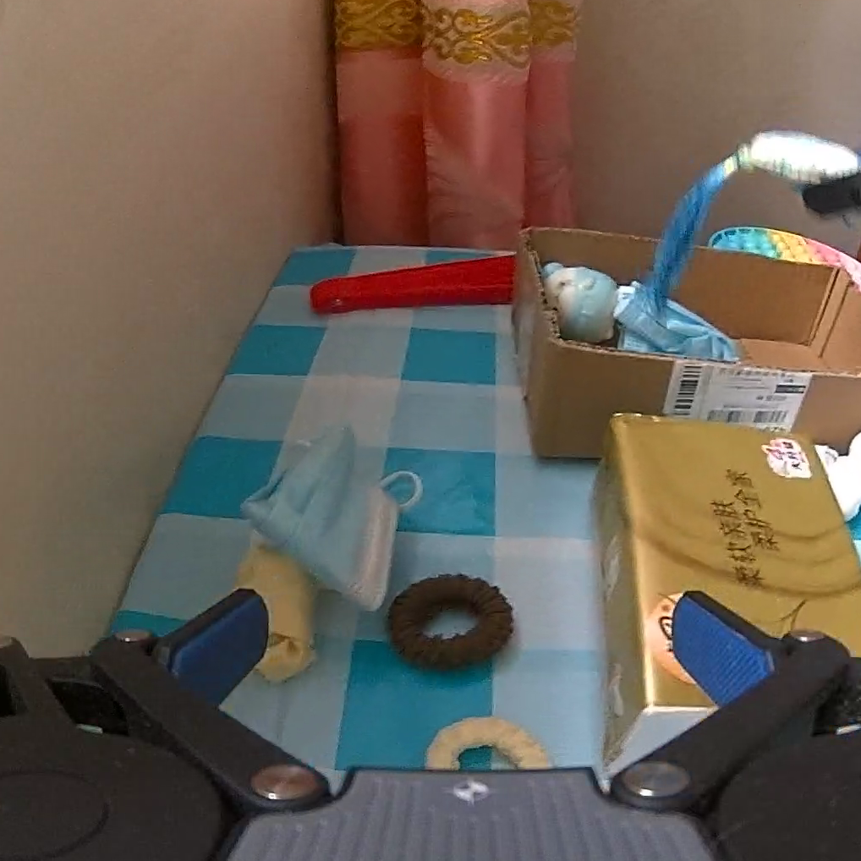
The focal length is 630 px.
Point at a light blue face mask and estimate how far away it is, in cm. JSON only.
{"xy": [319, 511], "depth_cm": 21.8}
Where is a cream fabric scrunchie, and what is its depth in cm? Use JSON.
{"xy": [479, 732], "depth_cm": 20.2}
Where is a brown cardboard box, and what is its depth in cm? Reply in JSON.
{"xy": [803, 315], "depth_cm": 39.3}
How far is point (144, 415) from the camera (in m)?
0.266
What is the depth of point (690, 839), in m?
0.049
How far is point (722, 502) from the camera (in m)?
0.217
